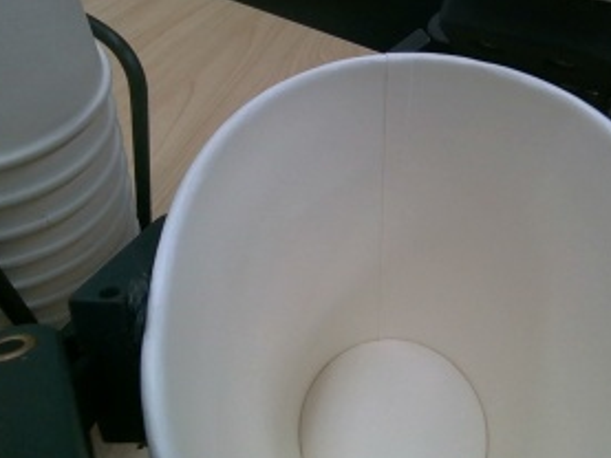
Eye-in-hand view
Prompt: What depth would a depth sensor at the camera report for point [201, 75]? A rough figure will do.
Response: 40cm.

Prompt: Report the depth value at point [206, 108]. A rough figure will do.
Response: 37cm.

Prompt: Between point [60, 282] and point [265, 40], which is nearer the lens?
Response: Point [60, 282].

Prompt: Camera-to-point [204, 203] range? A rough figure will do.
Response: 8cm.

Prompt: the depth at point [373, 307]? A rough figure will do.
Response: 14cm.

